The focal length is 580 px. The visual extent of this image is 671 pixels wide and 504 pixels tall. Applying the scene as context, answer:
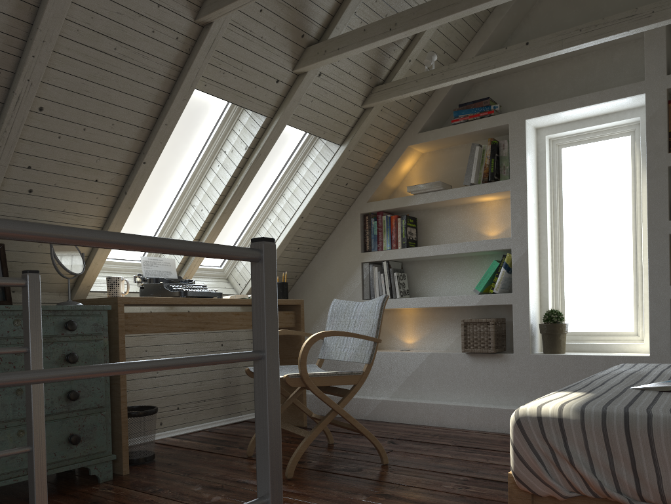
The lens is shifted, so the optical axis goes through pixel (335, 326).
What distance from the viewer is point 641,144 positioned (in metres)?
3.09

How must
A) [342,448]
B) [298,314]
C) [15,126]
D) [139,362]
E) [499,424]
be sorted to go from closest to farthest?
[139,362], [15,126], [342,448], [499,424], [298,314]

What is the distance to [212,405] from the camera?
12.3 ft

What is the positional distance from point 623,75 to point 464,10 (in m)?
1.38

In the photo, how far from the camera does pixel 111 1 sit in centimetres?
205

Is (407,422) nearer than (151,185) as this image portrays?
No

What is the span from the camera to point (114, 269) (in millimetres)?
3293

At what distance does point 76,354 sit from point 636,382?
6.90ft

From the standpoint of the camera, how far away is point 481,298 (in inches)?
135

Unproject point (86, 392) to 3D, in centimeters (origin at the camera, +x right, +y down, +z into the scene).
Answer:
(-105, 28, 243)

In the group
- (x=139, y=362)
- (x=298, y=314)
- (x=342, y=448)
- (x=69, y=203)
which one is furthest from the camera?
(x=298, y=314)

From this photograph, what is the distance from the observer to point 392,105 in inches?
135

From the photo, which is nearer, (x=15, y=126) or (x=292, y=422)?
(x=15, y=126)

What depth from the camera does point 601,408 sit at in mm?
1387

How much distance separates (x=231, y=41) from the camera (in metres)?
2.46

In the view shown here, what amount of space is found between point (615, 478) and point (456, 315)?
2483mm

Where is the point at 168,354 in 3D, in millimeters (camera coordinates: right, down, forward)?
(-1006, 162, 3462)

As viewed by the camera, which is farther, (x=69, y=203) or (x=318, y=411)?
(x=318, y=411)

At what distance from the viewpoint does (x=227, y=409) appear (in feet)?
12.6

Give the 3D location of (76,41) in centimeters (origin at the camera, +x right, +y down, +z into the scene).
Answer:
(-93, -103, 208)

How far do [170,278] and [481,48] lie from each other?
225 centimetres

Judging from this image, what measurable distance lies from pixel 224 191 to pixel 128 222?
0.58 metres

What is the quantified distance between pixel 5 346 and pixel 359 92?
2.18 m
